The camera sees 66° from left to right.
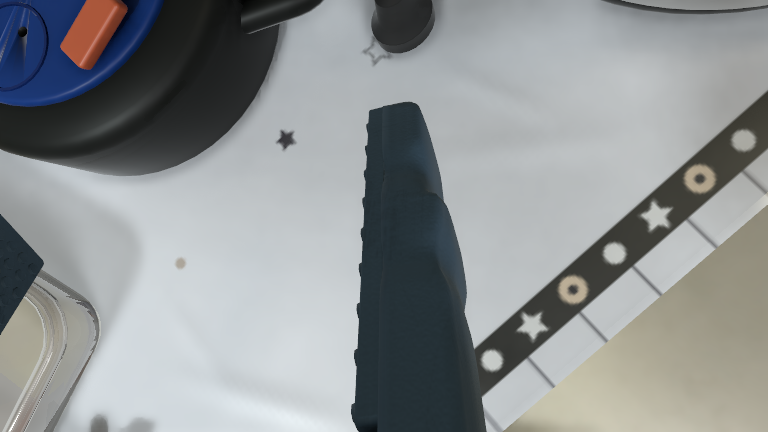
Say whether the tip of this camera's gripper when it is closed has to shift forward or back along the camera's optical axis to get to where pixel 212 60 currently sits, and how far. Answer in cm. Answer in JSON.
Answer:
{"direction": "forward", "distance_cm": 13.9}

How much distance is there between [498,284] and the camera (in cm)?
29.5

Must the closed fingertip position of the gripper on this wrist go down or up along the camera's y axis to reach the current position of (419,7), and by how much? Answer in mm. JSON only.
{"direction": "up", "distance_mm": 88}

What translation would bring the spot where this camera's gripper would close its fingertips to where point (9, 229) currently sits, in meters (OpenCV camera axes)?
(-0.094, 0.019, 0.015)

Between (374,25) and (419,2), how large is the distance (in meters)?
0.03

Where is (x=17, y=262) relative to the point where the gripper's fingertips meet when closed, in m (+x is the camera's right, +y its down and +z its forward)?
(-0.092, 0.027, 0.015)

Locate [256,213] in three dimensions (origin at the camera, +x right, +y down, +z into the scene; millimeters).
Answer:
(-70, -1, 324)

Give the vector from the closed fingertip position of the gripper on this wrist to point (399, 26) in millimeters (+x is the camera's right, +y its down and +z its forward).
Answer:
(9, -78, 158)

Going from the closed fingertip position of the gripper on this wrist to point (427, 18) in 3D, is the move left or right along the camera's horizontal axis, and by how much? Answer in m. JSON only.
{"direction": "right", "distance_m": 0.023}

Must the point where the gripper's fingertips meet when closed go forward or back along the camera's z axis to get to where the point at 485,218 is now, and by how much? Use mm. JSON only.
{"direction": "forward", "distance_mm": 163}

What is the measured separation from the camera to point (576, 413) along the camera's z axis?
958 millimetres

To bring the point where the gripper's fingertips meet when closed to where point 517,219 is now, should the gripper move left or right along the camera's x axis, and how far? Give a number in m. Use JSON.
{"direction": "right", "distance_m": 0.068}

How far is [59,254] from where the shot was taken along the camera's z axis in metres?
0.35

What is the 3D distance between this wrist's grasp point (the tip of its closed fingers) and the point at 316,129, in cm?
19.1

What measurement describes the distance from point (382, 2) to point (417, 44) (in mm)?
42

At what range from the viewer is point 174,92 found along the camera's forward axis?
0.884ft

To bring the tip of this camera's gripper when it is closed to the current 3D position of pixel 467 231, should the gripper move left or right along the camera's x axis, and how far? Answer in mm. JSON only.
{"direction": "right", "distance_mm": 43}

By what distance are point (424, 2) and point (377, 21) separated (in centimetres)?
2.5

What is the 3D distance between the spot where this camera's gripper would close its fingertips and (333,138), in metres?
0.19

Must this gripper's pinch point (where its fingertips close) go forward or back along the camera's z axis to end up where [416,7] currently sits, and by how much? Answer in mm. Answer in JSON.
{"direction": "forward", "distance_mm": 154}
